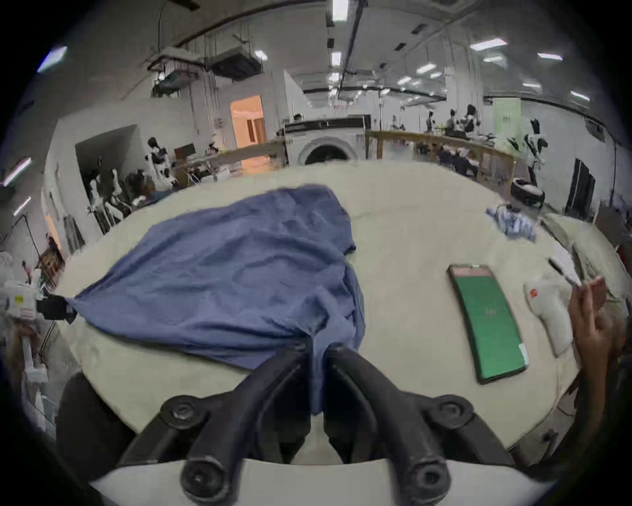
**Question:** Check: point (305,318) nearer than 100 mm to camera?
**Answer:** no

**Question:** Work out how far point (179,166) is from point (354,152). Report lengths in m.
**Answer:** 4.483

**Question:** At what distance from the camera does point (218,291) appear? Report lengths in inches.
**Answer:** 7.8

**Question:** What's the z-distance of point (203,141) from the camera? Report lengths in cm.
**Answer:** 455.6

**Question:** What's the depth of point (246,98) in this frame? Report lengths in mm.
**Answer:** 4518

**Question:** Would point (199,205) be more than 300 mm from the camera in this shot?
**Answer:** yes

